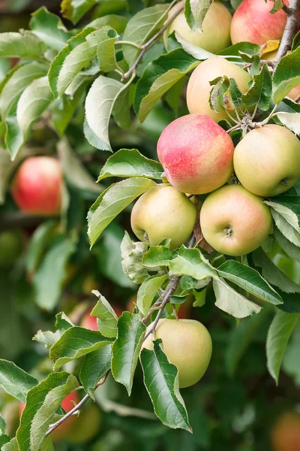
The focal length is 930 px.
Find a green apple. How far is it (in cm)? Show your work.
Location: (235, 220)
Opposite edges: (203, 202), (265, 237)
Span in the image = √((265 − 203)² + (237 − 202)²) = 71 px
True span ≈ 6.6 cm
Depth = focal length × true span ÷ span in the image = 930 × 6.6 ÷ 71 = 86.5 cm
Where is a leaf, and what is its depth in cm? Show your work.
Location: (163, 387)
Opposite edges: (153, 343), (178, 428)
Span in the image = √((178 − 153)² + (428 − 343)²) = 89 px
True span ≈ 7.8 cm
Depth = focal length × true span ÷ span in the image = 930 × 7.8 ÷ 89 = 81.5 cm
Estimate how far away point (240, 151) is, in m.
0.85
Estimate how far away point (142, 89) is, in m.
1.00
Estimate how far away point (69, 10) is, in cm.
114.7
